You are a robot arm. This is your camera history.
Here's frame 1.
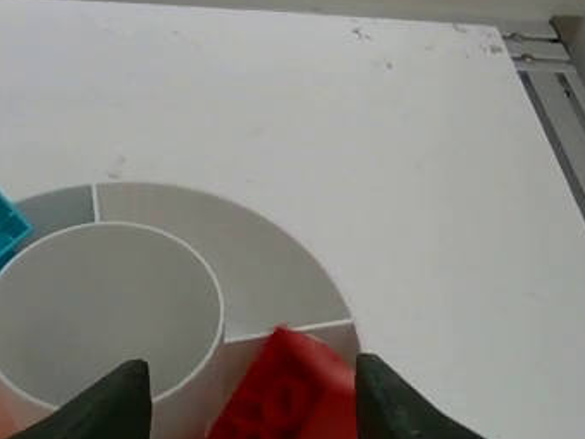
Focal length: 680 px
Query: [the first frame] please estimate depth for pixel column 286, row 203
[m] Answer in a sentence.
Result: Along the camera's viewing axis, pixel column 286, row 203 is 0.376m out.
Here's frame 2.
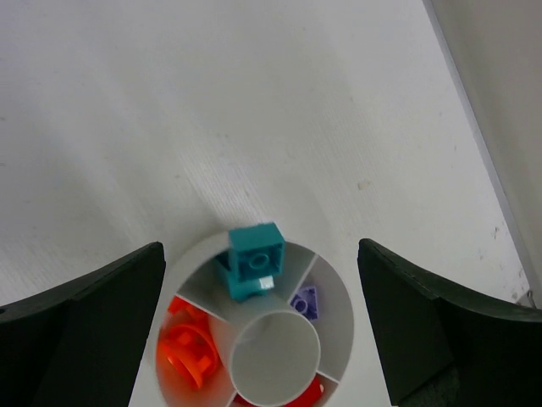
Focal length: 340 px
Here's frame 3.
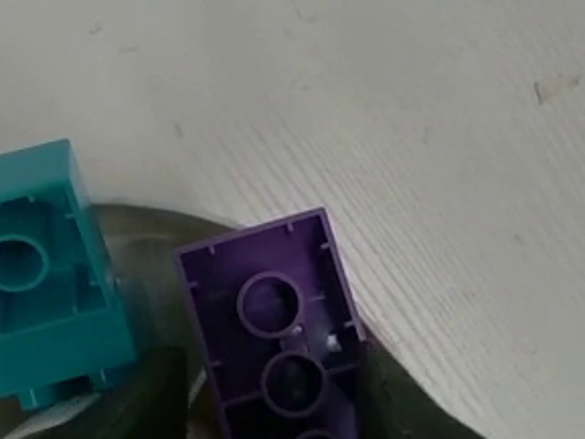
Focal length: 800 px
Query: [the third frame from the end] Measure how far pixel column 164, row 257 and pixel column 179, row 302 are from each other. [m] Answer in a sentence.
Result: Pixel column 164, row 257 and pixel column 179, row 302 are 0.014m apart.
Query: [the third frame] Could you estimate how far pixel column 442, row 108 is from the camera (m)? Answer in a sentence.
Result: The camera depth at pixel column 442, row 108 is 0.277m.
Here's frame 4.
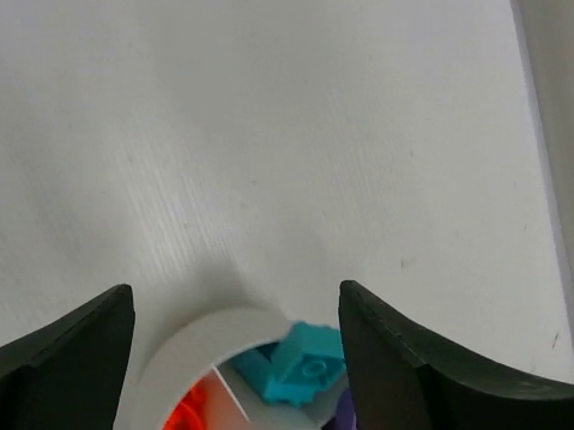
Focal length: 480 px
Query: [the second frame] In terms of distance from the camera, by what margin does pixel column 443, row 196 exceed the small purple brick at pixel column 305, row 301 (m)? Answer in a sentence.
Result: The offset in depth of pixel column 443, row 196 relative to the small purple brick at pixel column 305, row 301 is 0.116m.
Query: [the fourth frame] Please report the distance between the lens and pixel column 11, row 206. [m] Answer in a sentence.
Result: Judging by eye, pixel column 11, row 206 is 0.279m from the camera.
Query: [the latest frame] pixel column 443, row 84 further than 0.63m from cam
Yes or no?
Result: no
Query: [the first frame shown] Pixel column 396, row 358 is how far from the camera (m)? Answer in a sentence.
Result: Pixel column 396, row 358 has a depth from the camera of 0.313m.
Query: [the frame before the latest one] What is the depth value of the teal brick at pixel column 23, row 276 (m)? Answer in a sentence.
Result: The teal brick at pixel column 23, row 276 has a depth from the camera of 0.153m.
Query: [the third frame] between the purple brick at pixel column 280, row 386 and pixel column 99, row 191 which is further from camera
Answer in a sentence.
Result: Looking at the purple brick at pixel column 280, row 386 and pixel column 99, row 191, the one further back is pixel column 99, row 191.
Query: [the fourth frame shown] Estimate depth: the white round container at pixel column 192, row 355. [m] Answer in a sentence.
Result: The distance from the camera to the white round container at pixel column 192, row 355 is 0.265m.
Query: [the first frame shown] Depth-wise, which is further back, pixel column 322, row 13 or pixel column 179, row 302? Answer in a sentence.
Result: Looking at pixel column 322, row 13 and pixel column 179, row 302, the one further back is pixel column 322, row 13.
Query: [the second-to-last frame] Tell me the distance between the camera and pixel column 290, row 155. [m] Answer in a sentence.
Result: The camera depth at pixel column 290, row 155 is 0.270m.
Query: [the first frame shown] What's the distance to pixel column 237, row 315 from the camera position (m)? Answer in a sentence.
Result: Along the camera's viewing axis, pixel column 237, row 315 is 0.234m out.
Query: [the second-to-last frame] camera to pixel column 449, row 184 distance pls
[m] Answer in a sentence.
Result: Looking through the camera, pixel column 449, row 184 is about 0.275m away.
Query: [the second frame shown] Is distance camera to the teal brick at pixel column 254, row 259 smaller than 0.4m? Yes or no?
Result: yes
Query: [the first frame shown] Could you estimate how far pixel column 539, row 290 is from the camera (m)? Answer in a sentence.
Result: Pixel column 539, row 290 lies at roughly 0.352m from the camera.
